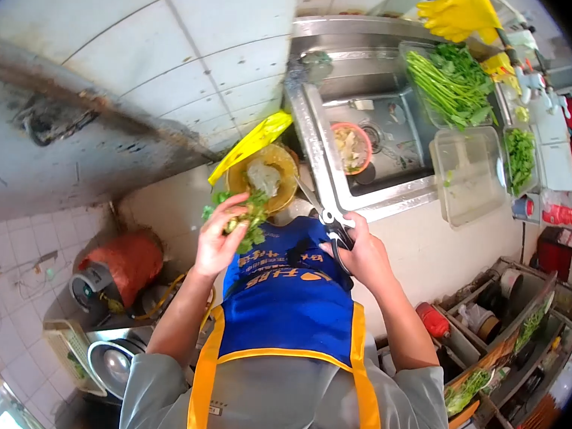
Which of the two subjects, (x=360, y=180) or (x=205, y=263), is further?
(x=360, y=180)

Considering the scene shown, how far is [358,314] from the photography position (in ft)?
1.142

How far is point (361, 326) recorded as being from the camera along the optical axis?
319 millimetres

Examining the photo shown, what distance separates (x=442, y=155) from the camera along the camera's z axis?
0.524 metres

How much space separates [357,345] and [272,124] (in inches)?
25.97

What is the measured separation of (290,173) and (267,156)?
0.120m

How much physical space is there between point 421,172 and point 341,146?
1.174ft

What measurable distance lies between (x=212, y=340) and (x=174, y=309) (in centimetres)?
10.7

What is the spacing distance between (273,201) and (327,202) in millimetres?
487

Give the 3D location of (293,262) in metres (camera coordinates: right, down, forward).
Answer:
(0.018, 0.106, 0.498)

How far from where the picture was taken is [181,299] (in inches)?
13.44

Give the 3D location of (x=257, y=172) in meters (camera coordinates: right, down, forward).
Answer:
(-0.122, -0.181, 0.972)

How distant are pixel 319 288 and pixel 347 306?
2.34 inches

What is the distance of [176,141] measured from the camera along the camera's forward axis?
0.684m

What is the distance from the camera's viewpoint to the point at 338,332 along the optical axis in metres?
0.291

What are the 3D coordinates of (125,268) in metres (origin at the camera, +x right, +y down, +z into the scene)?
(-0.704, 0.235, 0.817)

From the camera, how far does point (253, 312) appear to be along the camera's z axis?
0.323 metres

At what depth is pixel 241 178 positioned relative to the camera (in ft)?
3.451

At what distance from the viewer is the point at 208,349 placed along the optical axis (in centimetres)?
24.3

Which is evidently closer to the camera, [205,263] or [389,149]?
[205,263]
